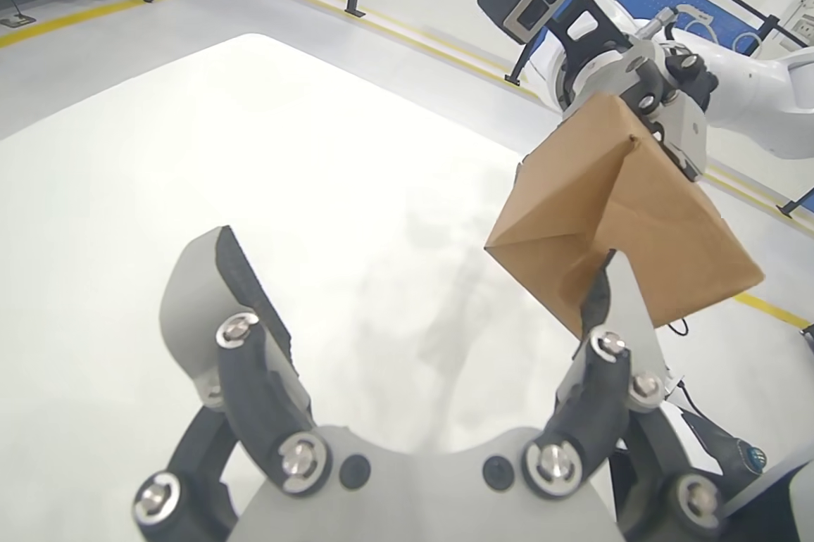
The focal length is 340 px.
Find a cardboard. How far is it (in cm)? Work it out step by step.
Pixel: (599, 186)
Opposite edges: (545, 306), (686, 179)
Span in pixels = sqrt((686 - 545)^2 + (306 - 179)^2) = 190 px
True span: about 8.1 cm
Distance = focal length * true span / span in pixels = 340 * 8.1 / 190 = 14.5 cm
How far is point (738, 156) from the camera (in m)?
2.866
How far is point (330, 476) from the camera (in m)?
0.056
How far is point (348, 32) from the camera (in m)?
2.391
